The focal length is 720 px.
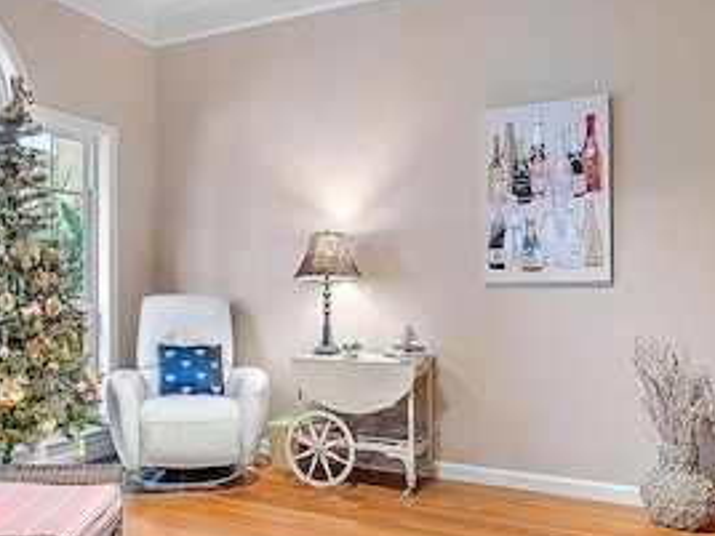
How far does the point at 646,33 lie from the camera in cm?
353

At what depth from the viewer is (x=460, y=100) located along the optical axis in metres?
3.87

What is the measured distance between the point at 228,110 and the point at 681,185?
8.24 ft

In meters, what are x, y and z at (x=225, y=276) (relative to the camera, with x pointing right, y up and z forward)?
(-0.84, -0.06, 4.41)

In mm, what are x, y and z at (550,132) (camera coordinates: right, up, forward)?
(907, 651, 3651)

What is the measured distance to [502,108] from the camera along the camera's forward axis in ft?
12.3

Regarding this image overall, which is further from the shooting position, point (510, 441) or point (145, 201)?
point (145, 201)

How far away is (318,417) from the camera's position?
3808 mm

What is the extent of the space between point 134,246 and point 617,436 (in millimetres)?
2900

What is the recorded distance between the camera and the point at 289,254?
13.9ft

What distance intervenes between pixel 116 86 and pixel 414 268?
6.87 ft

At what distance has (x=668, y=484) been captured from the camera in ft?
10.5

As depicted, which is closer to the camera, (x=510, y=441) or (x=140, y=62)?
(x=510, y=441)

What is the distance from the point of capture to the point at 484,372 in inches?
150

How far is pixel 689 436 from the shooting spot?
3.27 meters

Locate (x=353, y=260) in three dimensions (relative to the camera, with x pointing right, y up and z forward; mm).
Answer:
(-46, 38, 4032)

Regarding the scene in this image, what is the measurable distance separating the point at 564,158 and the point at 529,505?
5.44ft

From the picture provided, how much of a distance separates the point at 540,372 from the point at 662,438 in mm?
609

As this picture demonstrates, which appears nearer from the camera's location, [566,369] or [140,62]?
[566,369]

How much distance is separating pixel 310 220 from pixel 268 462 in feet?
4.72

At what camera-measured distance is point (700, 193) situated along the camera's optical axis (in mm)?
3431
